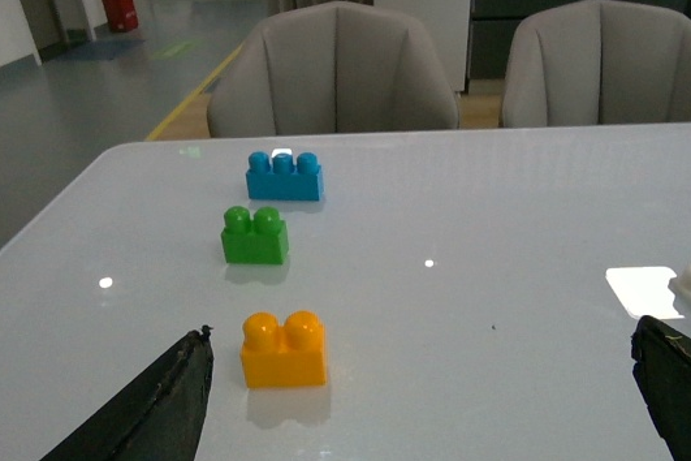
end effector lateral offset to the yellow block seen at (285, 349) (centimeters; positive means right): -6.6
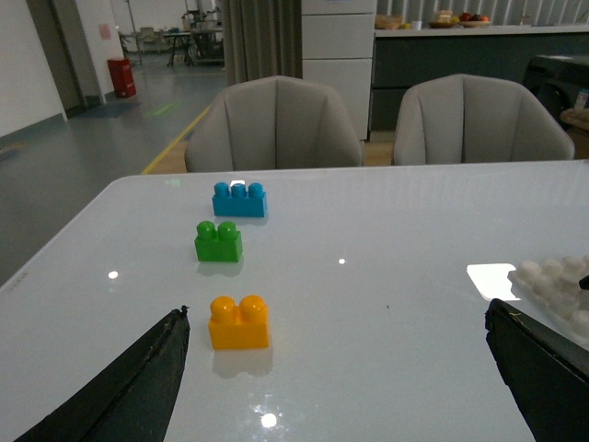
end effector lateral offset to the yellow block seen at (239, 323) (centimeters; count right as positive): -6.7
